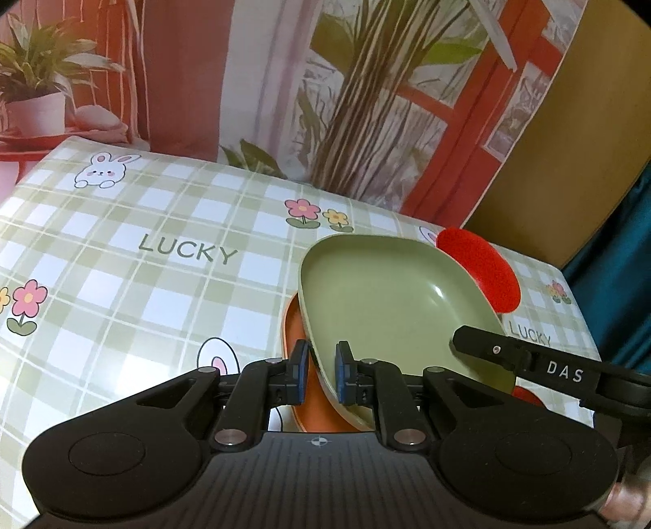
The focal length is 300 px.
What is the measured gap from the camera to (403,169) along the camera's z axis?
394 mm

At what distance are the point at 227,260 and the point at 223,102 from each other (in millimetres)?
220

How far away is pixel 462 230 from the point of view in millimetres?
327

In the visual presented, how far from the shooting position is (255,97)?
0.326m

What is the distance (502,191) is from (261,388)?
1.669ft

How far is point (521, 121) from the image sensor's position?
11.95 inches

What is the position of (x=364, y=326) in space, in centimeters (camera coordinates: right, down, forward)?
(2.8, 3.2, 18.7)

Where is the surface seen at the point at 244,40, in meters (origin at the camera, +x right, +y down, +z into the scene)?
(-0.085, -0.264, 0.261)

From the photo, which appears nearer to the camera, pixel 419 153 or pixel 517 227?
pixel 419 153

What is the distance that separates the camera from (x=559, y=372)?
10.6cm

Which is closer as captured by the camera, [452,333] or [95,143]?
[452,333]

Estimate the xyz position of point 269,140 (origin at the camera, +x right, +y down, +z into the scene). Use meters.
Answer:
(-0.069, -0.183, 0.383)

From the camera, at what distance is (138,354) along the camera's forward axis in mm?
189

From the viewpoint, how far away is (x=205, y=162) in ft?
1.200

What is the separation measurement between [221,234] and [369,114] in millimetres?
232

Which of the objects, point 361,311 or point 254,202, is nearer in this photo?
point 361,311

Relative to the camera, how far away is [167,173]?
322 millimetres

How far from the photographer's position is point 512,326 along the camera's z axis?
12.67 inches

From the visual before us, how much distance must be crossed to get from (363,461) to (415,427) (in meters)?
0.017

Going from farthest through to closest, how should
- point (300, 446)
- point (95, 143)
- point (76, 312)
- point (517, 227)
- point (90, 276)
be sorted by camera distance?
point (517, 227), point (95, 143), point (90, 276), point (76, 312), point (300, 446)

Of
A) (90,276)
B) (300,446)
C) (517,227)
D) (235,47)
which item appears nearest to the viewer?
(300,446)

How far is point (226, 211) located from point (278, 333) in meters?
0.150

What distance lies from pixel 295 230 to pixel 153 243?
0.145m
